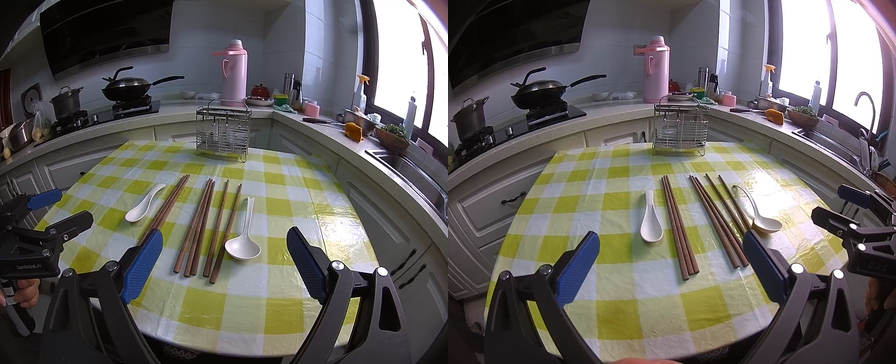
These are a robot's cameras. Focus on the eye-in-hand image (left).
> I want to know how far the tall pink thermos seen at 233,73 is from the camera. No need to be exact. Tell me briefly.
The tall pink thermos seen at 233,73 lies at roughly 72 centimetres from the camera.
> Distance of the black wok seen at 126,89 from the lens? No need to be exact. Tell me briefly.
The camera is separated from the black wok seen at 126,89 by 68 centimetres.
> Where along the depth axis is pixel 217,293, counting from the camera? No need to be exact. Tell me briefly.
The camera sees pixel 217,293 at a depth of 21 centimetres.
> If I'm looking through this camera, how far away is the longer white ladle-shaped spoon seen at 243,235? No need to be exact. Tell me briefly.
Measured from the camera, the longer white ladle-shaped spoon seen at 243,235 is 29 centimetres away.
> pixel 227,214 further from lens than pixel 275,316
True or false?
True
